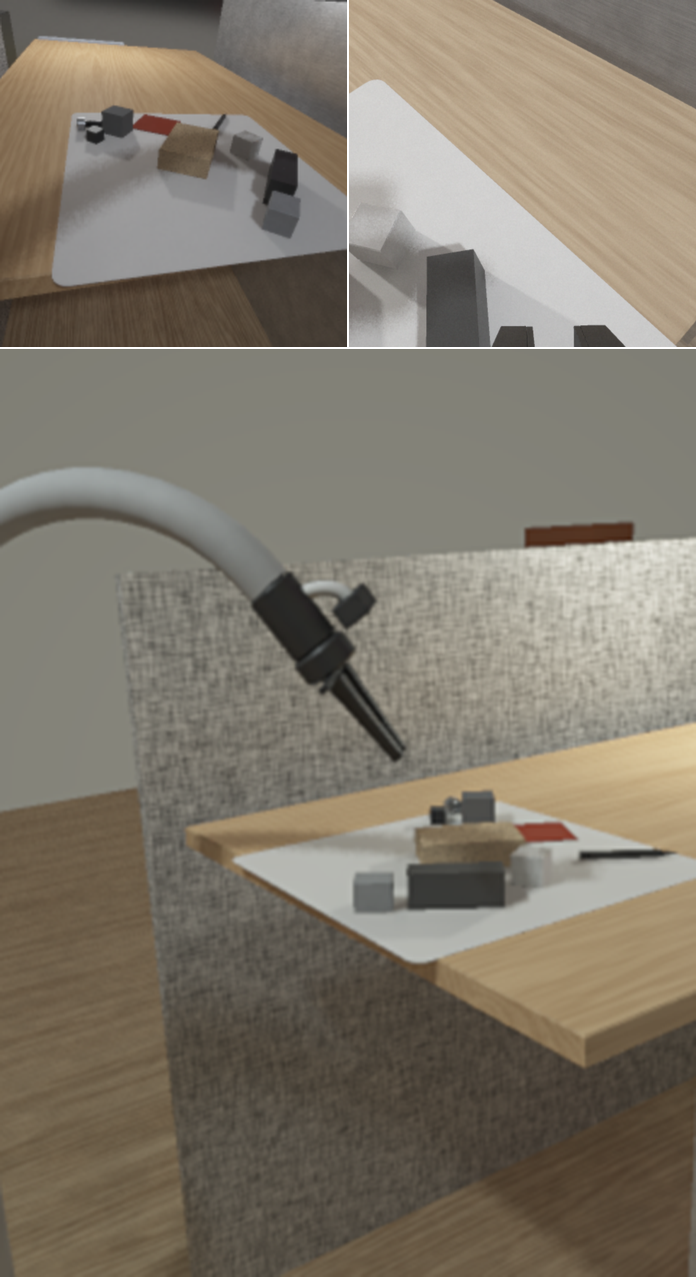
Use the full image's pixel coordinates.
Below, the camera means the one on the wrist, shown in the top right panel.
Prompt: Is the spot at pixel (688, 210) nearer to the camera than the block at pixel (457, 301), or the other way round?
Response: block at pixel (457, 301)

Prompt: How far is the spot at pixel (678, 274) from where the picture was taken? (Unit: centimetres)
Response: 31.2

Prompt: Camera distance of the spot at pixel (379, 53)? (Unit: centimetres)
Response: 50.8

Prompt: What distance is there between the spot at pixel (624, 81) and the block at pixel (457, 301)? (Unit: centimetres)
Response: 27.6

